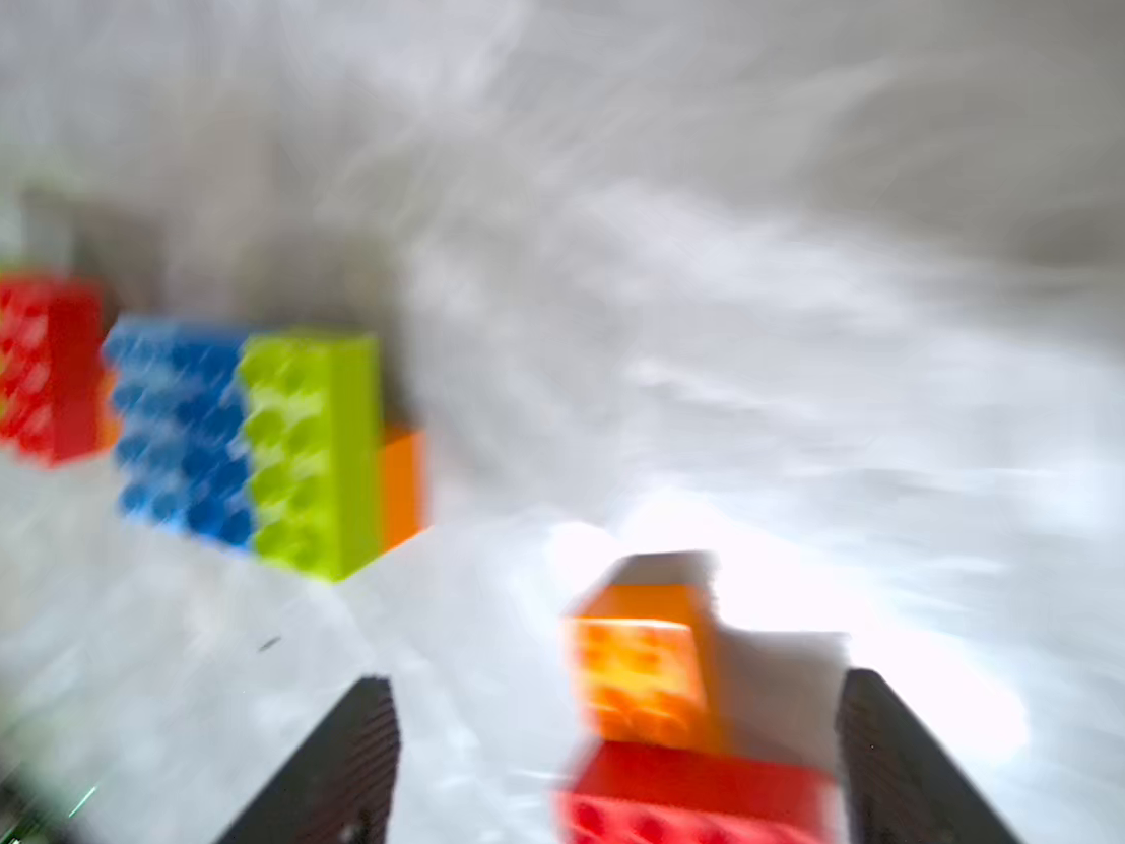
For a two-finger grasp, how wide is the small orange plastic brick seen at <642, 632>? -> Approximately 3.7 cm
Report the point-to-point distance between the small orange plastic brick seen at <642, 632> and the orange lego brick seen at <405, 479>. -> Approximately 8.8 cm
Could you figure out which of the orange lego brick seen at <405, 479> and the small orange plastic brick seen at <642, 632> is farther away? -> The orange lego brick
